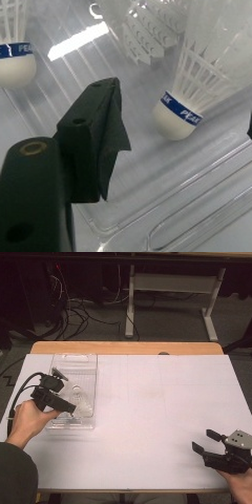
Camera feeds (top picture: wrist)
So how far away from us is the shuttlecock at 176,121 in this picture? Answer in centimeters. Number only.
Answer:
14
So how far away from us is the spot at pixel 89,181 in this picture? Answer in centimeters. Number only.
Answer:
9
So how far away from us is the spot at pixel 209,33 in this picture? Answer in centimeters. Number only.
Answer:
13
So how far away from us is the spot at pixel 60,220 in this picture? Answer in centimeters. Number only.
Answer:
6
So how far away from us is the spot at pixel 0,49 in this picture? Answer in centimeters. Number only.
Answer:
15
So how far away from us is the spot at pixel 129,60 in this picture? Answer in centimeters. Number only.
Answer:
17
